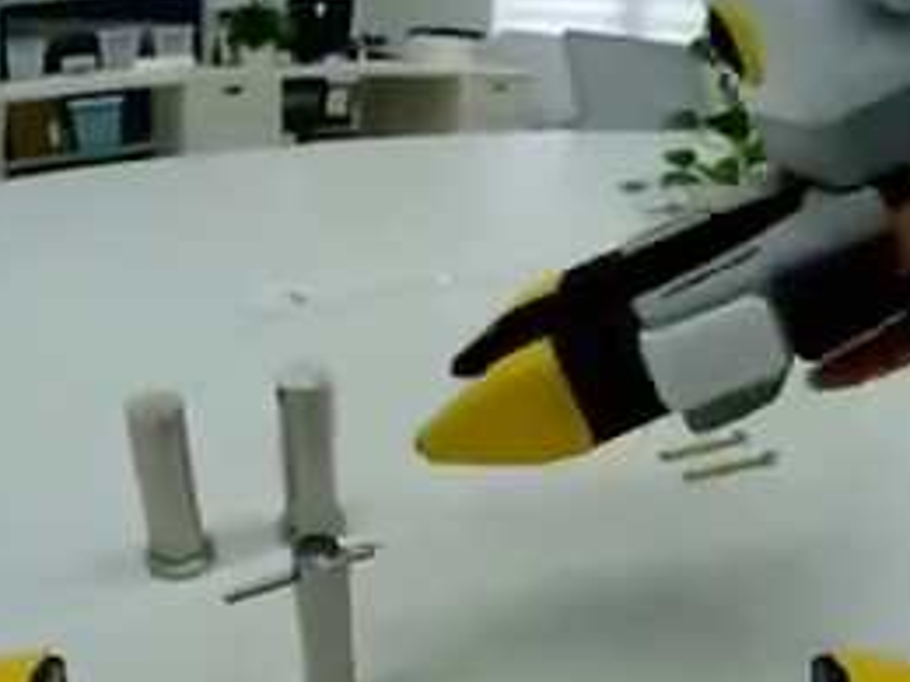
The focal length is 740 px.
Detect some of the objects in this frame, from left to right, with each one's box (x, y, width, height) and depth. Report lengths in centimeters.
white storage bin: [7, 38, 42, 42], 411.2 cm
white storage bin: [150, 24, 46, 39], 447.4 cm

